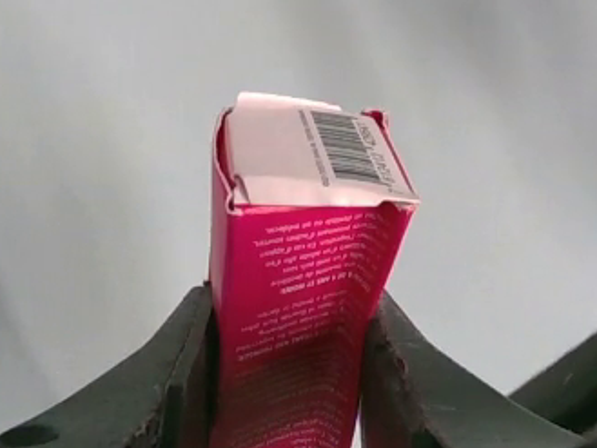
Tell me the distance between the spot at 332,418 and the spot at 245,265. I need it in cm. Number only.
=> 4.2
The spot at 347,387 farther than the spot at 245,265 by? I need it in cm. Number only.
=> 2.2
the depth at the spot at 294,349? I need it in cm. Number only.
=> 12.4
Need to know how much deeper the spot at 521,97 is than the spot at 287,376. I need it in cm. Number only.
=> 28.4
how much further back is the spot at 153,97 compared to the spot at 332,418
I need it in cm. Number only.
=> 19.3
